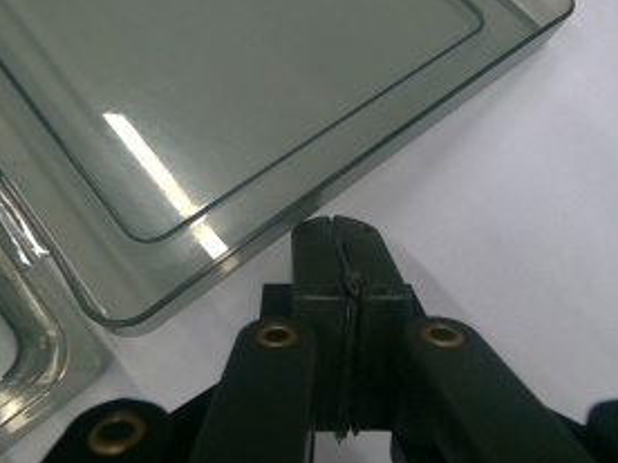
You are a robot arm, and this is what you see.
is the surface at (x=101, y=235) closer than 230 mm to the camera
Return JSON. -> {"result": true}
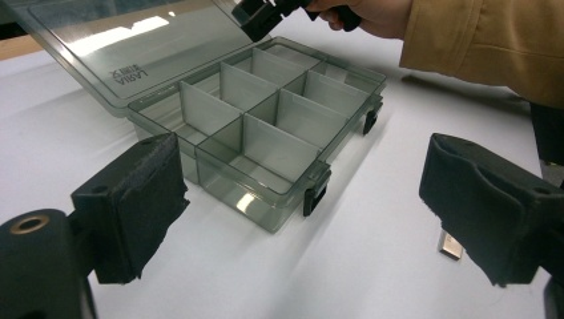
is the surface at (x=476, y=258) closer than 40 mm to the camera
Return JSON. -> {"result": false}
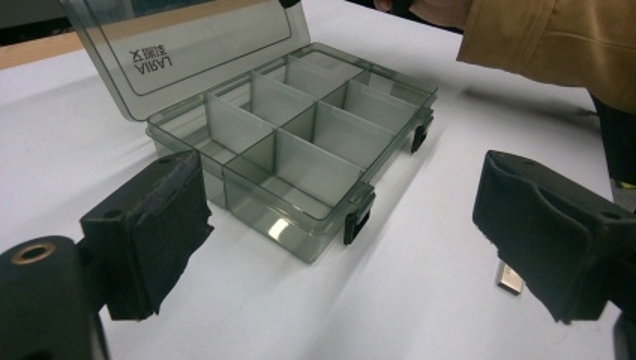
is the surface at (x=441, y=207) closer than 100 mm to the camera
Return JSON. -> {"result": false}
